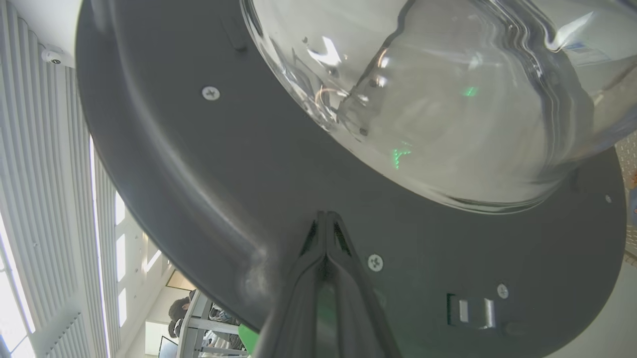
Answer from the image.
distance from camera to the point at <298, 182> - 98mm
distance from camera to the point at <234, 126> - 98mm
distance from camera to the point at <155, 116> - 92mm
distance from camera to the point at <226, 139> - 96mm
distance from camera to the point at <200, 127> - 95mm
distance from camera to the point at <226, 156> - 94mm
